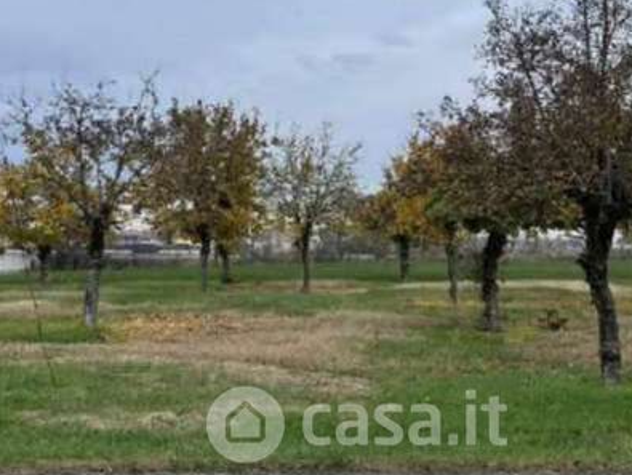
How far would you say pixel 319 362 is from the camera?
1506 cm

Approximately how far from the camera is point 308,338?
19.6 metres

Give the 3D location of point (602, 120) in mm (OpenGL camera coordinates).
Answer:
(3280, 1338, -11970)

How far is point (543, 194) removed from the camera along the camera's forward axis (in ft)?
40.3

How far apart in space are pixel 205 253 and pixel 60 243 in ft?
37.2

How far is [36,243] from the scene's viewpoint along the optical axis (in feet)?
173

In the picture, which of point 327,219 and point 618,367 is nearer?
point 618,367

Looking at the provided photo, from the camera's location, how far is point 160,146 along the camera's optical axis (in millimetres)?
22877

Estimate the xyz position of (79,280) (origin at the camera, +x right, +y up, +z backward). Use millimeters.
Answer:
(-12541, -2287, -56555)

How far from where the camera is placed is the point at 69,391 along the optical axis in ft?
36.3

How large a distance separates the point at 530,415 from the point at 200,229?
37411mm

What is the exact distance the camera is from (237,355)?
15.7 metres

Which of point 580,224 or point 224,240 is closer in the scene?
point 580,224

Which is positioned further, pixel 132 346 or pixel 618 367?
pixel 132 346

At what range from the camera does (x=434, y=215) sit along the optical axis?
81.3ft

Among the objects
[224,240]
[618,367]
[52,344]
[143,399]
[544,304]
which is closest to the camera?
[143,399]

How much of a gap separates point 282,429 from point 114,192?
48.1 feet

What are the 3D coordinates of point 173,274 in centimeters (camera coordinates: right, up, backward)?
(-893, -231, -6674)

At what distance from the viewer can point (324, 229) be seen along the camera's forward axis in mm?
53804

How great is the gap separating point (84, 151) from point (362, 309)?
1003cm

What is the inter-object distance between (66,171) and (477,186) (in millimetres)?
12755

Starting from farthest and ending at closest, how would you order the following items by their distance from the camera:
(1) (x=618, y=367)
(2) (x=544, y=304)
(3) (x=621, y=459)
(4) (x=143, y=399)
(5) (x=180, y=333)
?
(2) (x=544, y=304), (5) (x=180, y=333), (1) (x=618, y=367), (4) (x=143, y=399), (3) (x=621, y=459)

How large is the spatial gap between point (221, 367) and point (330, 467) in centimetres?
634
